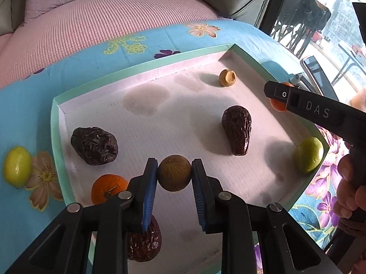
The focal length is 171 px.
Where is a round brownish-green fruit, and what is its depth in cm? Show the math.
Location: (174, 172)
Edges: (174, 154), (174, 192)
Span in the image = 192 − 154 = 38 px
Real span ≈ 2.6 cm
Distance = focal length × real span / span in the image = 171 × 2.6 / 38 = 11.7 cm
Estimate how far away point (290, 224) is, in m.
0.052
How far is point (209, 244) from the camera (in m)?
0.126
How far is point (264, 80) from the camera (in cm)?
23.9
